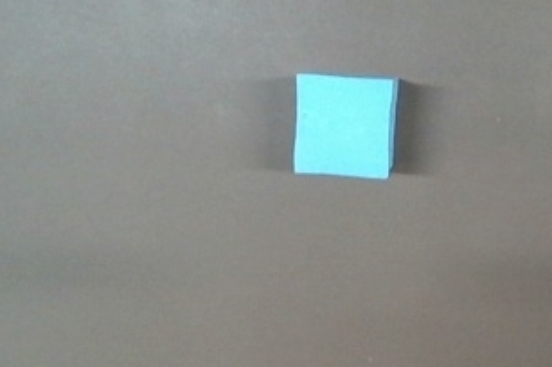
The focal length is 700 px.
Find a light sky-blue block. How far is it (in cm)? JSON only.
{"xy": [344, 130], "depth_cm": 42.3}
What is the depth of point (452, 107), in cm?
47.5
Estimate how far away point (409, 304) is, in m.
0.513
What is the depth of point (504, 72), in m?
0.466
